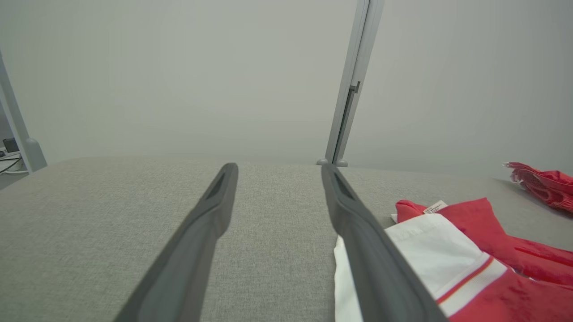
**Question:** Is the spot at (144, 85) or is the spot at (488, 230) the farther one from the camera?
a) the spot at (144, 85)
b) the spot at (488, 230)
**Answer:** a

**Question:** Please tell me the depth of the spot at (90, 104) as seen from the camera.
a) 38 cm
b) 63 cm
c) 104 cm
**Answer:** b

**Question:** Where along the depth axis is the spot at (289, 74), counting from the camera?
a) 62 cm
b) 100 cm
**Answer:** a

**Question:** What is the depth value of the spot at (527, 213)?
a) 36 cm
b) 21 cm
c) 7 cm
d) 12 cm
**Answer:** a

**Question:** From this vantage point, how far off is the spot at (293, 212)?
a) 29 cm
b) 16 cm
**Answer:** a

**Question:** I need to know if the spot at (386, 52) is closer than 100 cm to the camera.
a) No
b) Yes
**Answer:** b

